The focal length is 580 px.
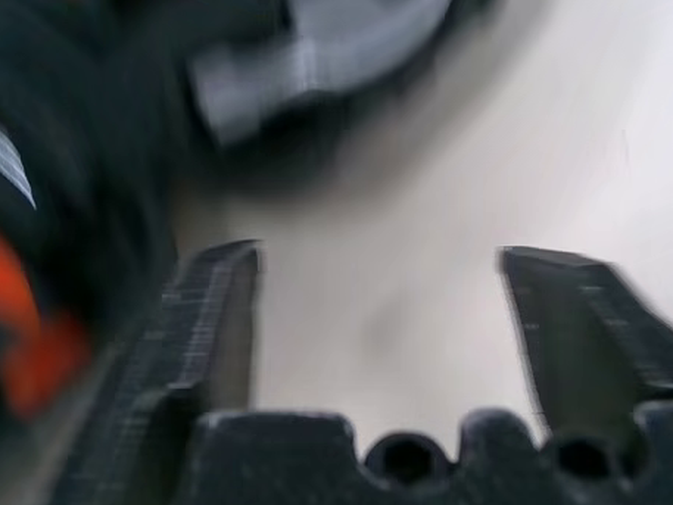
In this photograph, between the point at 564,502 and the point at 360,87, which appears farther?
the point at 360,87

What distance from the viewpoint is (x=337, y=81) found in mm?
164

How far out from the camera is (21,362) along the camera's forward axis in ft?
0.464

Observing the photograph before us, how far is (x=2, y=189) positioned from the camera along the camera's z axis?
14.8 centimetres

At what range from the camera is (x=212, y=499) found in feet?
0.181

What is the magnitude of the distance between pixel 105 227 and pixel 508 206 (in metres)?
0.108

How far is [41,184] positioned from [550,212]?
0.134m

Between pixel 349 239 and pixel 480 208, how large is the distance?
3.7 centimetres

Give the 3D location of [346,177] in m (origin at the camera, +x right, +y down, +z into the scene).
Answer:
(0.003, -0.022, 0.168)

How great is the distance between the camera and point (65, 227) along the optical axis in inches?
5.90

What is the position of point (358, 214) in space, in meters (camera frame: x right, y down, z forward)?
(0.006, -0.011, 0.163)

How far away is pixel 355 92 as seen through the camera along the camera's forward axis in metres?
0.167

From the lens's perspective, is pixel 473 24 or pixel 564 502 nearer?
pixel 564 502

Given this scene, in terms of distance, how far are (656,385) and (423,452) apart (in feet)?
0.088

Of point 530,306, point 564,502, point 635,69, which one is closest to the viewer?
point 564,502

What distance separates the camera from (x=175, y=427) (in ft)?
0.210

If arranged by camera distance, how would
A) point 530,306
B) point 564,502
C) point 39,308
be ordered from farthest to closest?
point 39,308 > point 530,306 > point 564,502

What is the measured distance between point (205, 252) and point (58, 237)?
0.252 feet

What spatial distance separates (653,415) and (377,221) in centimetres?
10.5

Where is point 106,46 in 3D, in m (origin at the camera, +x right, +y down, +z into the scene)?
(-0.066, -0.059, 0.166)

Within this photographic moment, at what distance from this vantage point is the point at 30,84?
158 millimetres

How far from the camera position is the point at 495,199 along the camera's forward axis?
159 millimetres

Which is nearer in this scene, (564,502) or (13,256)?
(564,502)
